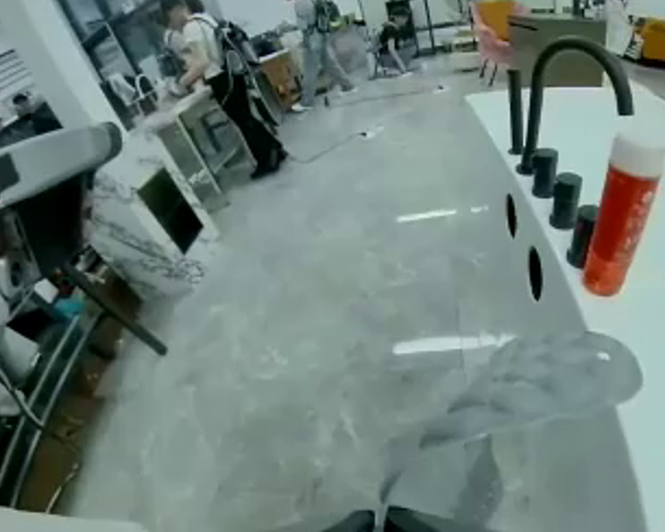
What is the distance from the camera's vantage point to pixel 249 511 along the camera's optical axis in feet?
2.69

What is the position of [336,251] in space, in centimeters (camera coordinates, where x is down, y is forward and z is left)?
(-7.1, 164.9, -2.0)

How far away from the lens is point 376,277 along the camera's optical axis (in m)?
1.41

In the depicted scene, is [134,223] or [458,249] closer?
[458,249]

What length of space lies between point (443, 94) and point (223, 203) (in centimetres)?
242.0

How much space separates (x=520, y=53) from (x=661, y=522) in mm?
3002

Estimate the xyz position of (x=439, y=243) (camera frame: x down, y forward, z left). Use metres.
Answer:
(-0.115, 1.460, -0.477)

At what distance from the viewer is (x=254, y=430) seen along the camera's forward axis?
3.397ft

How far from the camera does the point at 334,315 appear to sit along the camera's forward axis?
4.352 feet

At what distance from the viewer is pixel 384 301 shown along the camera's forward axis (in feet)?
4.23

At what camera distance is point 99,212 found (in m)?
1.56

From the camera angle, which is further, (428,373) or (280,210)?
(280,210)

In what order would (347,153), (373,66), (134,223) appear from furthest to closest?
1. (373,66)
2. (347,153)
3. (134,223)

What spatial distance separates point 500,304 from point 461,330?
0.614ft

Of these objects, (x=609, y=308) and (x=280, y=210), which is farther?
(x=280, y=210)

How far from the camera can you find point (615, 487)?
22.4 centimetres

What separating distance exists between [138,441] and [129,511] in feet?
0.97

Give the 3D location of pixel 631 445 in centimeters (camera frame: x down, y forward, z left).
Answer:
(17.1, 22.0, -30.7)

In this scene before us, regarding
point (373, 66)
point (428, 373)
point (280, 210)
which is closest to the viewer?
point (428, 373)

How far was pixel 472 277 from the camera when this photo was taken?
123.6cm

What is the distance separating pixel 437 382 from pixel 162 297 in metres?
1.68

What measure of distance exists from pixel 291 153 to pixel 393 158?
111.4 cm

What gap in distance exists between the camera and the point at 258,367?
4.093 feet
